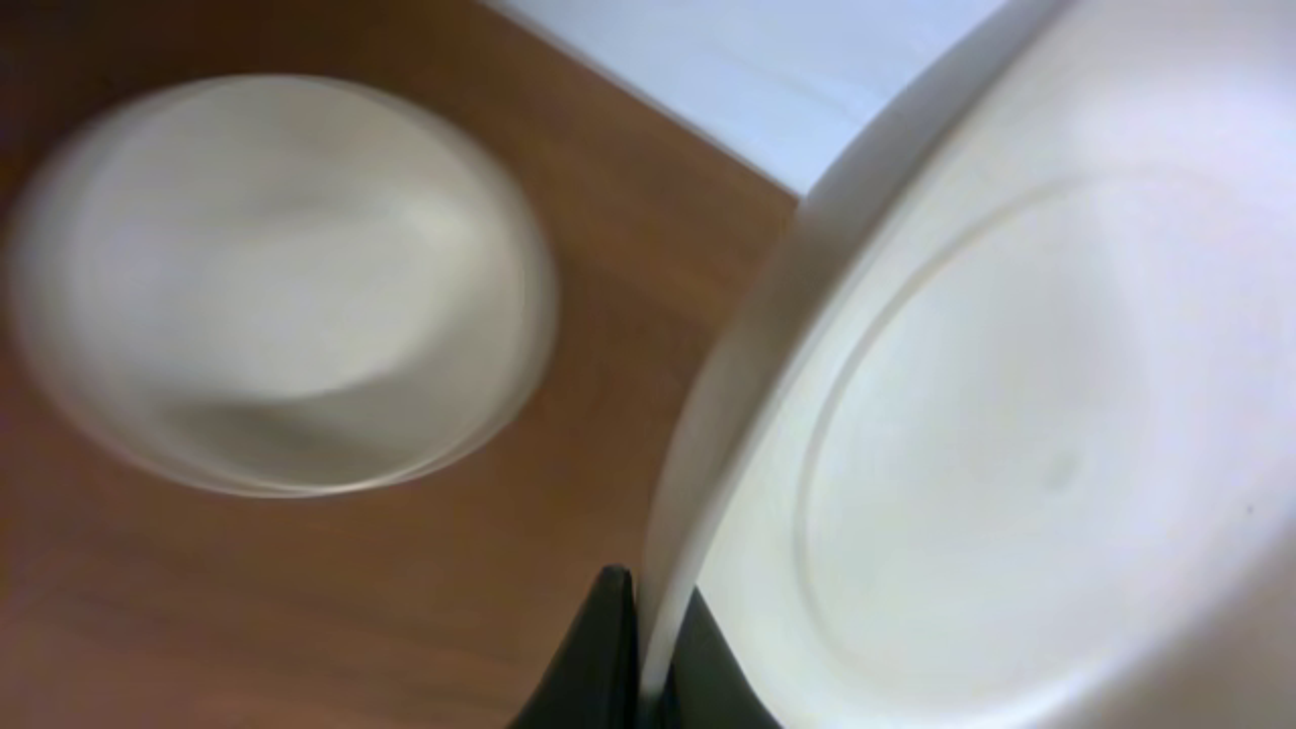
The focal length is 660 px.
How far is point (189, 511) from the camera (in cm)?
29.3
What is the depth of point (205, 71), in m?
0.35
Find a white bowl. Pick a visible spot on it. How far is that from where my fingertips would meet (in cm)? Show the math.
Where the fingertips would meet: pixel (643, 598), depth: about 9.5 cm
White bowl: pixel (286, 294), depth: about 33.6 cm
Forward = object depth - fingertip depth = 33.6 - 9.5 = 24.1 cm
Right of the fingertips: about -18.6 cm
Down from the fingertips: about -7.0 cm
Total distance = sqrt(forward^2 + right^2 + down^2) = sqrt(24.1^2 + (-18.6)^2 + (-7.0)^2) = 31.2 cm
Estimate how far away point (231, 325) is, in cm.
32.1
